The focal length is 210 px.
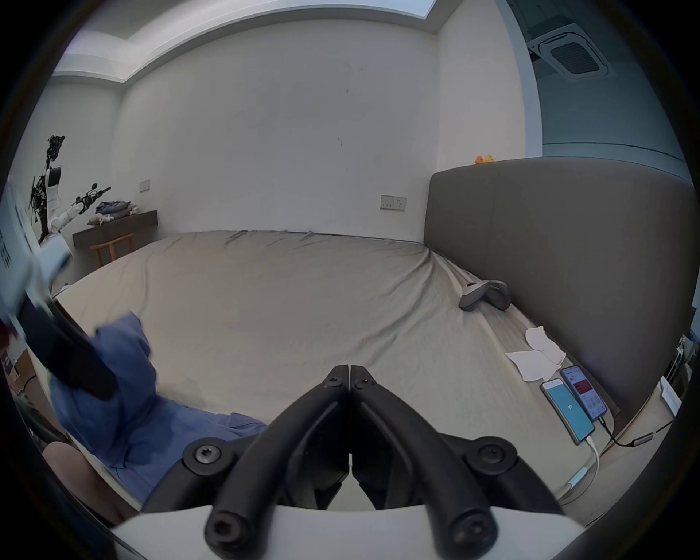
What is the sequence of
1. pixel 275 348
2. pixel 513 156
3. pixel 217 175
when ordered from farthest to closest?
1. pixel 217 175
2. pixel 513 156
3. pixel 275 348

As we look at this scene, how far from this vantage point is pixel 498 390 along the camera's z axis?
267 millimetres

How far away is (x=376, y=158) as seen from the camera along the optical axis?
47.81 inches

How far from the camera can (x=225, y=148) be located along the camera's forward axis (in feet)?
3.656

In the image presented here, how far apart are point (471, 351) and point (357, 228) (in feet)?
3.829

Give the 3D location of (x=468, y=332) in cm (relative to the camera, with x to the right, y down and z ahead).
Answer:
(28.0, 12.4, 42.9)

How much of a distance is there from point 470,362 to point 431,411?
0.492 feet

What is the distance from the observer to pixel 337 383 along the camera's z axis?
0.087 metres

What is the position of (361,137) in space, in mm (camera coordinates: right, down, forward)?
(73, -940, 1156)

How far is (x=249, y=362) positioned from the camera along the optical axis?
12.40 inches

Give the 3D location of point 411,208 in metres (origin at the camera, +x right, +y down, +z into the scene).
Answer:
(0.426, -0.500, 1.351)

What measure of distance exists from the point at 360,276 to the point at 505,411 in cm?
58.1

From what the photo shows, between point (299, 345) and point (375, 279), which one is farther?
point (375, 279)

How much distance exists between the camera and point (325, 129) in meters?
1.125

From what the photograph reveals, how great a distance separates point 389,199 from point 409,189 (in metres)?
0.164

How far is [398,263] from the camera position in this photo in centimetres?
89.9

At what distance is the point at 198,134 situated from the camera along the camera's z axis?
1029 mm

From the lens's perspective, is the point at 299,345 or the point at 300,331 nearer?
the point at 299,345

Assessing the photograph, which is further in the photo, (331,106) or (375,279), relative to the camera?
(331,106)

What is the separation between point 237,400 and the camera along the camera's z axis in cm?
23.9

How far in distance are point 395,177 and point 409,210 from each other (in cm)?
25.1

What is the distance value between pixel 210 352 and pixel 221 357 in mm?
30

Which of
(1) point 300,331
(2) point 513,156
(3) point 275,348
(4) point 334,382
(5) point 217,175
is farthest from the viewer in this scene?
(5) point 217,175
